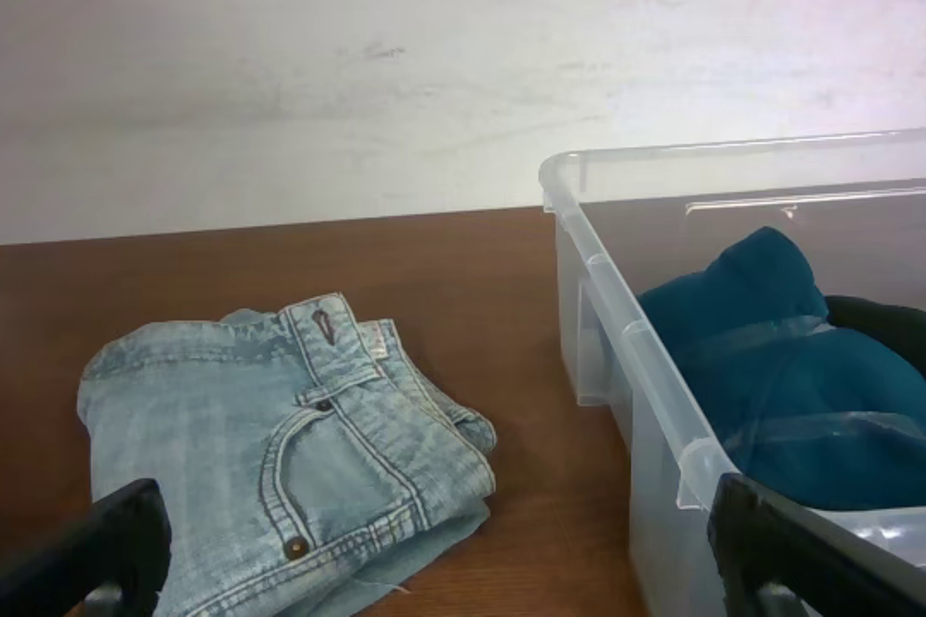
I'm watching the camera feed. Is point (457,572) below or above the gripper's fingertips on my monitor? In the photo, point (457,572) is below the gripper's fingertips.
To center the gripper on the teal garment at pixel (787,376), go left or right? In the photo, the teal garment at pixel (787,376) is found to the right of the gripper.
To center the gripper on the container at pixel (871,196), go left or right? In the photo, the container at pixel (871,196) is found to the right of the gripper.
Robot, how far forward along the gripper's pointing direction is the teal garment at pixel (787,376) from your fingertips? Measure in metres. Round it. To be level with the teal garment at pixel (787,376), the gripper must still advance 0.15 m.
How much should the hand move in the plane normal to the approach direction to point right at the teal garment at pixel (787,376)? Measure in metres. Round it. The sideways and vertical offset from the gripper's axis to the teal garment at pixel (787,376) is 0.16 m right and 0.07 m down.
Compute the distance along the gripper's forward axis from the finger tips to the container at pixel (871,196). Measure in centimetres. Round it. The remaining forward travel before the fingers are even with the container at pixel (871,196) is 28 cm.
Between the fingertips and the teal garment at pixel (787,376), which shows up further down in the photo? The fingertips are further down in the photo.
